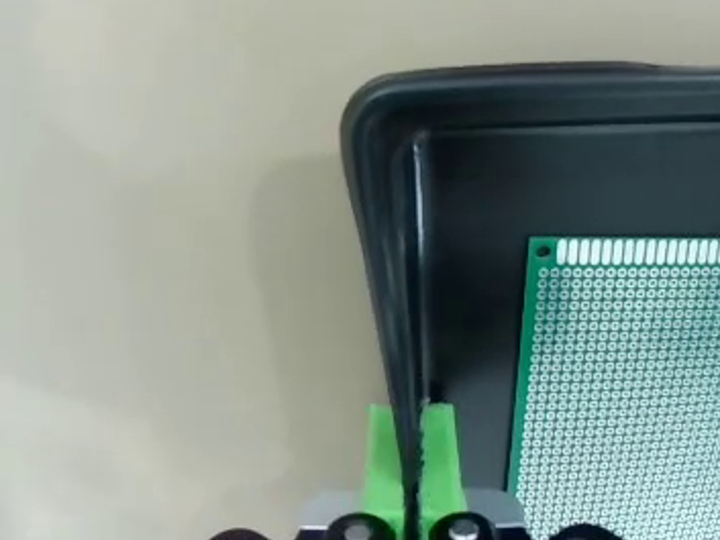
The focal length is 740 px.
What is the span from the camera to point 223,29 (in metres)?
0.14

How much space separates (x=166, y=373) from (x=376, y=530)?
0.07 m

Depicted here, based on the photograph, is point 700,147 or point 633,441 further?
point 633,441

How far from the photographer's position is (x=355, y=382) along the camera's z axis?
0.16 meters

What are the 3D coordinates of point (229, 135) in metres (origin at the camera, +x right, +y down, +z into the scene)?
(-0.026, -0.027, 0.143)

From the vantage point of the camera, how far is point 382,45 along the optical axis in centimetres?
13.7

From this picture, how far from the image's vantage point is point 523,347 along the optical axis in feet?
0.52

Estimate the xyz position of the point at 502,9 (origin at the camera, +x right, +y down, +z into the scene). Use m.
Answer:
(0.027, -0.050, 0.134)

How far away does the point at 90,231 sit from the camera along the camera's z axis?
0.495 feet

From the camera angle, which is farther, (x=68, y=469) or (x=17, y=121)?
(x=68, y=469)

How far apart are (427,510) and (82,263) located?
0.09 m

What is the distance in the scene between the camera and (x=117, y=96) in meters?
0.14

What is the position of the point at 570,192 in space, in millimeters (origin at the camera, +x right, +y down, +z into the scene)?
(41, -15, 139)

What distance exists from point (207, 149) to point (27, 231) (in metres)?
0.05

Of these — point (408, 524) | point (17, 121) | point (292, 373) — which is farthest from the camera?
point (292, 373)

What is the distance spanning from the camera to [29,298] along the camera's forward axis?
0.515 feet

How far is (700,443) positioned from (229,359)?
11.7cm

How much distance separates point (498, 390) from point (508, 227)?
0.04 m

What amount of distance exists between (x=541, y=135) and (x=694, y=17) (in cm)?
4.3

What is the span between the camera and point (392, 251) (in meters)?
0.11

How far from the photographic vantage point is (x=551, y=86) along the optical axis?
0.10 meters

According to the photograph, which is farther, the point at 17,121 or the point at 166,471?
the point at 166,471

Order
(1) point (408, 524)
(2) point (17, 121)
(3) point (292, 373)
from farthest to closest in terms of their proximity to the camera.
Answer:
(3) point (292, 373) > (2) point (17, 121) > (1) point (408, 524)
